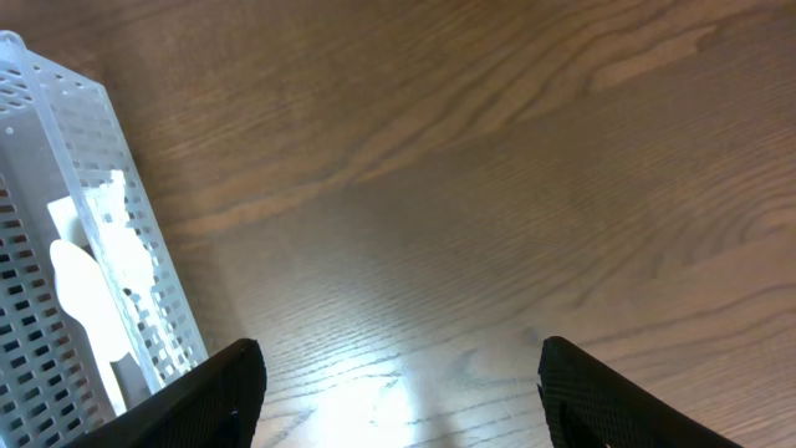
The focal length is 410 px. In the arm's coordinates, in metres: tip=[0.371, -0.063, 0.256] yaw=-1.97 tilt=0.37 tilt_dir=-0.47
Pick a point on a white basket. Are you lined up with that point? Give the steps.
White basket: pixel (65, 153)
Going straight down, the gripper lands at: (387, 243)
Gap right in the image ~ -0.215 m
Gap up in the image ~ 0.069 m
Image right, in the arm's axes = (cos(yaw), sin(yaw)) = (cos(-1.97), sin(-1.97)) = (-0.389, -0.921)
Image up, in the arm's axes = (-sin(yaw), cos(yaw)) = (0.921, -0.389)
Move = gap right * image right + gap up * image up = -0.215 * (-0.389, -0.921) + 0.069 * (0.921, -0.389) = (0.147, 0.171) m
Target = tip + move = (0.371, -0.063) + (0.147, 0.171) = (0.518, 0.108) m
Distance to move = sqrt(0.147**2 + 0.171**2) = 0.225 m
Lined up (within 0.02 m)? 0.225 >= 0.02, so no
